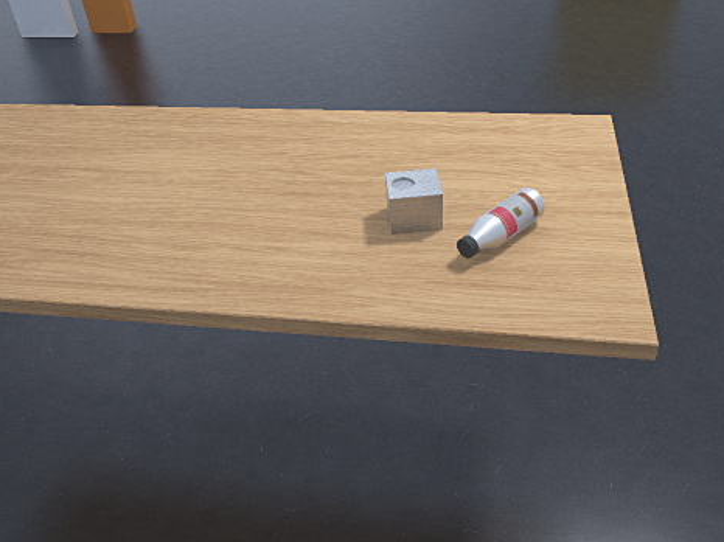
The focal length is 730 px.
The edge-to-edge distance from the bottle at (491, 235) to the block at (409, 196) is 5 cm.
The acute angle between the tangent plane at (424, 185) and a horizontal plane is 0 deg.
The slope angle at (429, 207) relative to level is 90 deg.
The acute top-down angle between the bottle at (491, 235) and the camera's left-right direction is 43 deg.
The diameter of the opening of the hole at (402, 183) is 3 cm.
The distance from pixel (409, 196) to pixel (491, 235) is 13 cm.
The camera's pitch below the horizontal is 41 deg.
